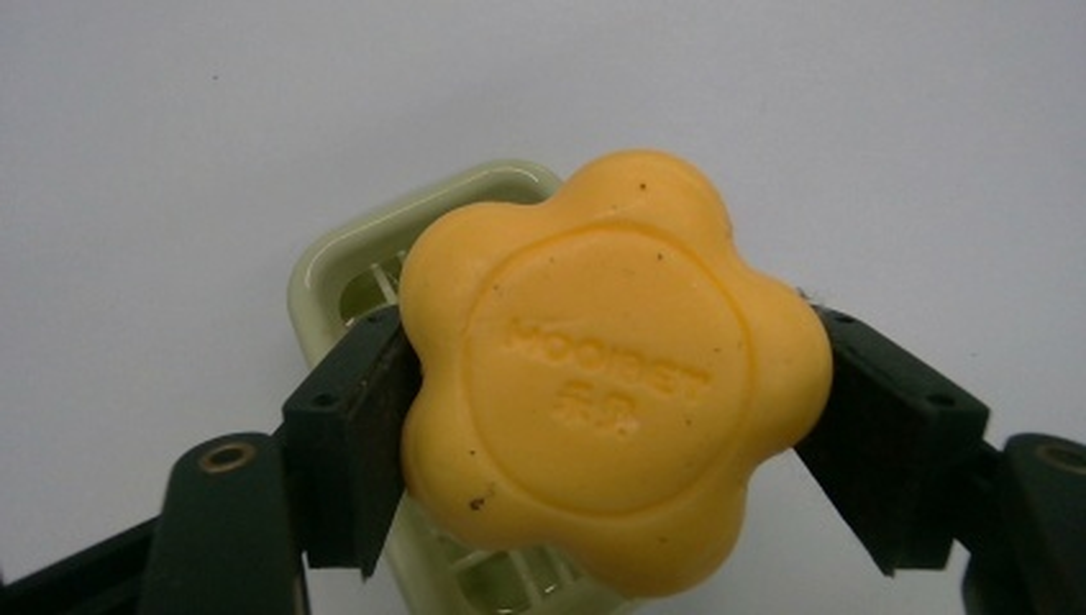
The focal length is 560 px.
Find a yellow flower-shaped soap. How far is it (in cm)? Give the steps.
Pixel: (628, 367)
Edge pixels: (474, 545), (711, 189)
Size in the image = √((711 - 474)² + (545 - 189)²) = 428 px
Physical size ≈ 5.7 cm
Distance = focal length · physical size / size in the image = 560 · 5.7 / 428 = 7.5 cm
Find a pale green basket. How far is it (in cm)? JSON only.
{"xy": [457, 580], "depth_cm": 13.5}
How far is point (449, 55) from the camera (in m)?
0.222
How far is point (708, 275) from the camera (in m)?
0.069
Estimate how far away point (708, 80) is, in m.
0.218
